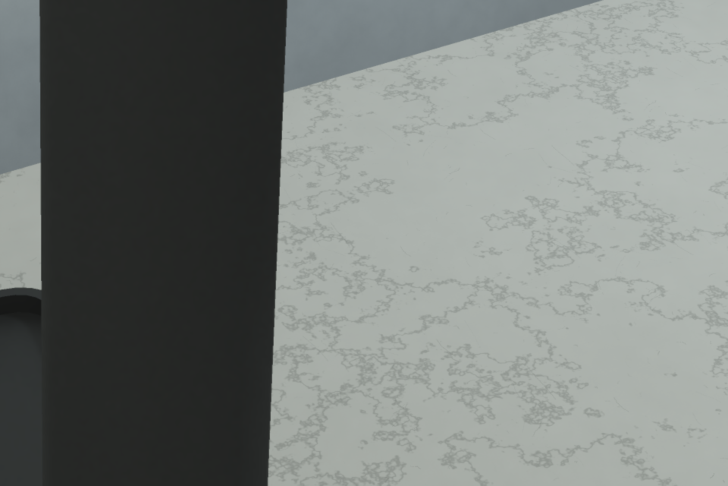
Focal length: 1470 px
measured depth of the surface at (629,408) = 772 mm
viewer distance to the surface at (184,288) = 335 mm
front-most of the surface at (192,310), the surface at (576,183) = the surface at (192,310)
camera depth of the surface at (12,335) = 814 mm
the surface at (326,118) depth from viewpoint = 1060 mm
